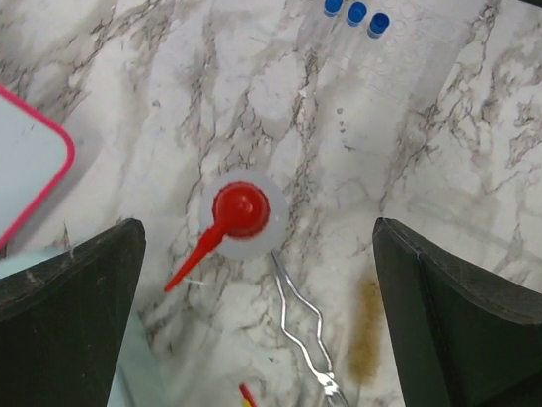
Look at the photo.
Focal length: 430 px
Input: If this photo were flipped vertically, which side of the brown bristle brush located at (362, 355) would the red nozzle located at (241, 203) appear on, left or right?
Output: left
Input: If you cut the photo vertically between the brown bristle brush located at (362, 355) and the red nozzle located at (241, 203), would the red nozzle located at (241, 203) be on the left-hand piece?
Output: yes
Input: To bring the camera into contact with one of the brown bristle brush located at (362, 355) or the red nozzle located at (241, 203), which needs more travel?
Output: the brown bristle brush
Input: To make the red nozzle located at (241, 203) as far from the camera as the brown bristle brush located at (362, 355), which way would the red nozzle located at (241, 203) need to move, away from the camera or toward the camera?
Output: away from the camera
